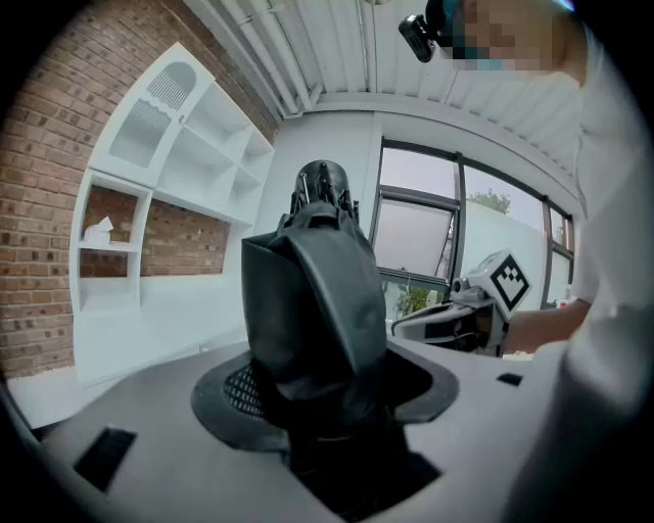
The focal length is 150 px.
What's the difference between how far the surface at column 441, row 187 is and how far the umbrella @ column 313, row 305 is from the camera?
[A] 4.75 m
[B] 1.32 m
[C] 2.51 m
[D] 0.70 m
B
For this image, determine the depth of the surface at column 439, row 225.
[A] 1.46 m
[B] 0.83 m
A
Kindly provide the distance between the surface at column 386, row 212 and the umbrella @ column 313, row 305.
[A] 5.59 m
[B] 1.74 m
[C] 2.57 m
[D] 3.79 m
B
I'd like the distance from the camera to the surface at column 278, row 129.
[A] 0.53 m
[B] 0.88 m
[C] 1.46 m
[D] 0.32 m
C
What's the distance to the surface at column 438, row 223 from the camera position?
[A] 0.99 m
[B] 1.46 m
B
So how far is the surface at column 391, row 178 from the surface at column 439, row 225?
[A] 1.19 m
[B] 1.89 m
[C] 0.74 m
C
